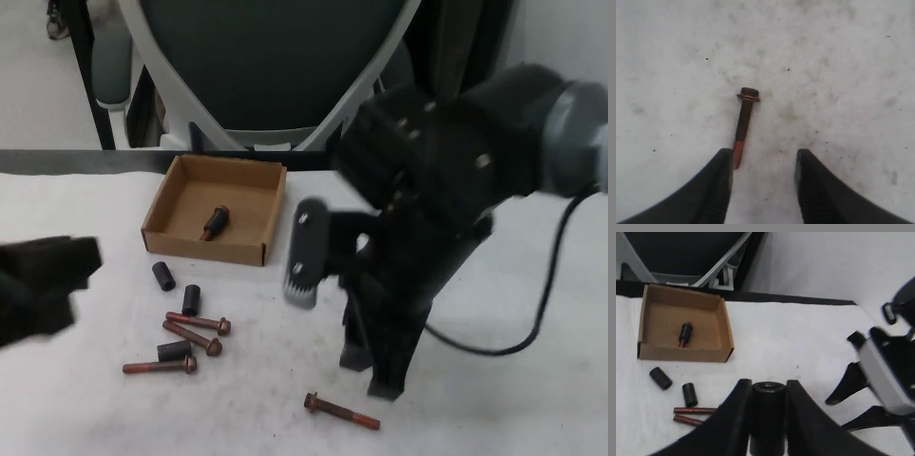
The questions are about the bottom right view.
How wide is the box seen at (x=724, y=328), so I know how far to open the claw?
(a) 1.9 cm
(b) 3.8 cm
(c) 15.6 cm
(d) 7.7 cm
c
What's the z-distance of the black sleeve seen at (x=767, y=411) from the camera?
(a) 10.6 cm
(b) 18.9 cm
a
